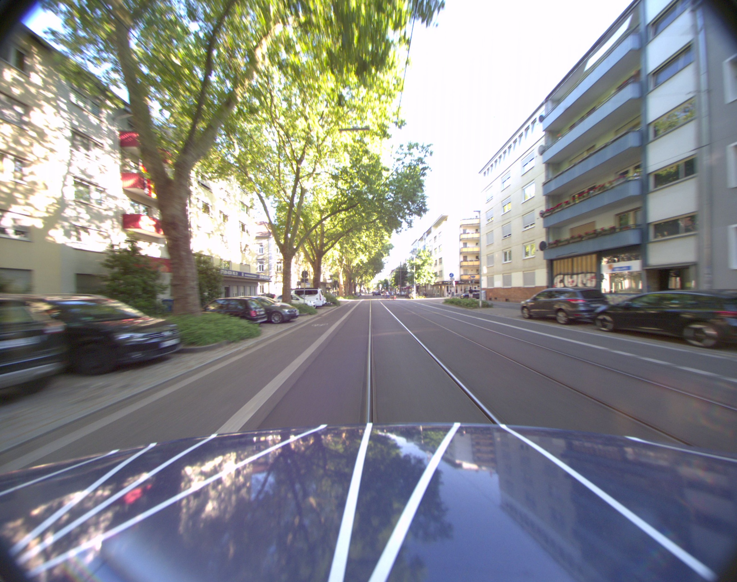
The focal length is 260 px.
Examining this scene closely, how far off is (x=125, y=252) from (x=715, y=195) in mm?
29869

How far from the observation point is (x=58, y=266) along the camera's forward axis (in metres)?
14.1

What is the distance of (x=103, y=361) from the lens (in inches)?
202

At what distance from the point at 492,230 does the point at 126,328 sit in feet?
113

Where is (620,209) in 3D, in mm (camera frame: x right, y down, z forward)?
(15736, -5336, 16262)

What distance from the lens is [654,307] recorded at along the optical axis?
8.17 m

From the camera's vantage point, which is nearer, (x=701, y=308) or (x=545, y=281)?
(x=701, y=308)

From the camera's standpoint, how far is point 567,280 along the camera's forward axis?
19.9 meters

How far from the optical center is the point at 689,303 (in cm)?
730

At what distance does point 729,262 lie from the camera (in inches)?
422

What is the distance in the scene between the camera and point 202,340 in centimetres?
763

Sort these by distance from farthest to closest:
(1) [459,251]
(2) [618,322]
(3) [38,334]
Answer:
1. (1) [459,251]
2. (2) [618,322]
3. (3) [38,334]

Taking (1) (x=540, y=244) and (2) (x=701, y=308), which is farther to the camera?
(1) (x=540, y=244)

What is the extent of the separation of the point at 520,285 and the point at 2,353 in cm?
3033

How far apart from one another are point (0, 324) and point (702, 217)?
73.7 ft

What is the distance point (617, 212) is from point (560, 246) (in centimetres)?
381

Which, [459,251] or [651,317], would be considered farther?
[459,251]

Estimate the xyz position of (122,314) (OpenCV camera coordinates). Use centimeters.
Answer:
(-622, 51, 651)

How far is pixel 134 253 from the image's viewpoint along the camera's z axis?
51.3 feet

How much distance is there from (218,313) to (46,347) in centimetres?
770

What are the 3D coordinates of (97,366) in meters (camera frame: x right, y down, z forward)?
(-5.41, 1.45, 5.15)

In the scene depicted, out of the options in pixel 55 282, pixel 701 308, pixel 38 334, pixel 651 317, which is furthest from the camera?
pixel 55 282

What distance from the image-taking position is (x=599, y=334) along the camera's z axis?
1025cm
